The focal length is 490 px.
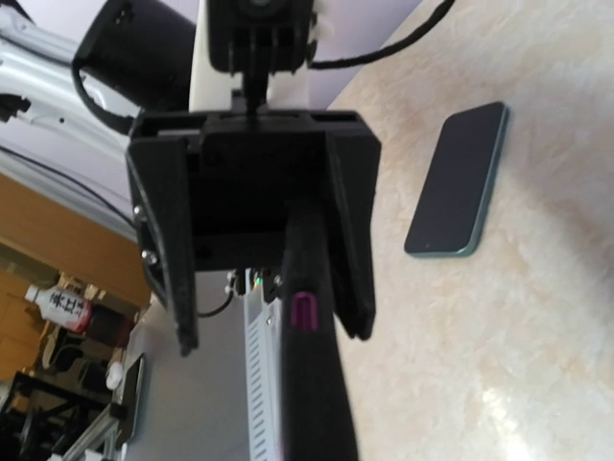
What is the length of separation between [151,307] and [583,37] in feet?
2.786

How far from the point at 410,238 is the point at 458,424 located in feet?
0.533

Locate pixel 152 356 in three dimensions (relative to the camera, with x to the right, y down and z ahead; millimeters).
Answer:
(-261, 218, 816)

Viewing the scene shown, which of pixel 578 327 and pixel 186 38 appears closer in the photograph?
pixel 186 38

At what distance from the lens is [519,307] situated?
0.303 metres

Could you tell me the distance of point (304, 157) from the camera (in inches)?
7.55

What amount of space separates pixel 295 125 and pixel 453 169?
0.820 feet

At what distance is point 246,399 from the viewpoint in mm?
511

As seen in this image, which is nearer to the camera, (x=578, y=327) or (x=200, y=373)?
(x=578, y=327)

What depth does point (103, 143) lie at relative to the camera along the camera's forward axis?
0.496 m

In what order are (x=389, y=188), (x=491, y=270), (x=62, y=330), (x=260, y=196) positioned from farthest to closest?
(x=62, y=330), (x=389, y=188), (x=491, y=270), (x=260, y=196)

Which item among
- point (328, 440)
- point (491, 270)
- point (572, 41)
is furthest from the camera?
point (572, 41)

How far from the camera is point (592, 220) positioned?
285 mm

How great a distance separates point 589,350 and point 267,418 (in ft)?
1.031

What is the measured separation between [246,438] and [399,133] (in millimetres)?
358

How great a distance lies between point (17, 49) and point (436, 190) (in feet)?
1.192

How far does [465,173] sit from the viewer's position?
1.284 ft

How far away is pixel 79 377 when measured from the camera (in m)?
3.192

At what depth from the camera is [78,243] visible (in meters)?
1.600

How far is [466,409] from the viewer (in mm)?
299

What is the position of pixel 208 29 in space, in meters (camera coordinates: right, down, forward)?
(-0.031, -0.067, 0.155)

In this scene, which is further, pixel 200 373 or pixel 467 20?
pixel 200 373

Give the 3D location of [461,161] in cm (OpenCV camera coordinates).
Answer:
(13.5, -5.8, 40.2)
